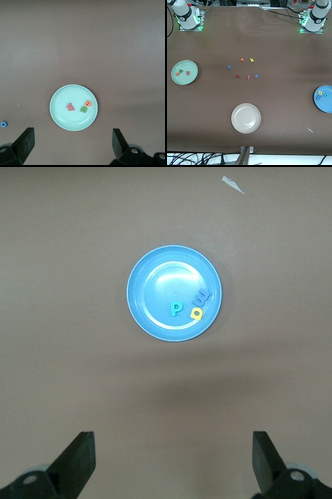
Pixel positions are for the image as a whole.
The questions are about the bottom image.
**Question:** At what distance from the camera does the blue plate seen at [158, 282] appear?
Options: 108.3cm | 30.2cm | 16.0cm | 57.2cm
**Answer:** 57.2cm

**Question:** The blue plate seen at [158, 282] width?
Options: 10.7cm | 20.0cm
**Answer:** 20.0cm

